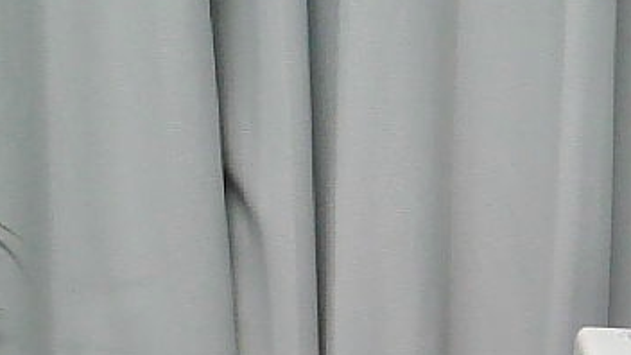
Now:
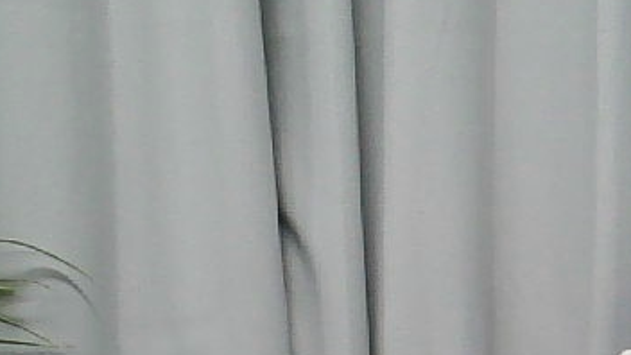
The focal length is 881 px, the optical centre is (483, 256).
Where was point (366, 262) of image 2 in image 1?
[316, 228]
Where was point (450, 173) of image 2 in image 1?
[407, 137]
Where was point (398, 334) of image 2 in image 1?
[349, 304]
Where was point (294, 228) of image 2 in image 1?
[240, 189]
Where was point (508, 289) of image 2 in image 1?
[464, 260]
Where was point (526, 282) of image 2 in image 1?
[483, 253]
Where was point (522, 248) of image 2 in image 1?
[480, 218]
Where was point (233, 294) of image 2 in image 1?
[174, 258]
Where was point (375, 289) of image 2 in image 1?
[325, 256]
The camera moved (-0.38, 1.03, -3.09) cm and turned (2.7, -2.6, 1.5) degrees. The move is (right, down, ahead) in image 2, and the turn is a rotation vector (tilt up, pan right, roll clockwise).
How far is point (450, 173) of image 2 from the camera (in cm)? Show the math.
In image 1: (407, 137)
Lens distortion: small
Without the rotation = (407, 137) rotated by (-2.7, 2.6, -1.5) degrees = (445, 181)
Parallax in y = 181 − 173 = 8 px, too small to triangulate
Depth by eye ≈ 76.8 cm
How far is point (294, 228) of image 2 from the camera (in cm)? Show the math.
In image 1: (240, 189)
Lens distortion: small
Without the rotation = (240, 189) rotated by (-2.7, 2.6, -1.5) degrees = (282, 237)
Parallax in x = 282 − 294 = -12 px
Pixels from centre = 282 − 483 = -201 px
Depth = (focal length × move right − pixels from centre × move ahead) / parallax = (881 × (-0.38) − (-201) × (-3.09)) / (-12) = (-334.78 − 621.09) / (-12) = -955.87 / (-12) = 79.7 cm
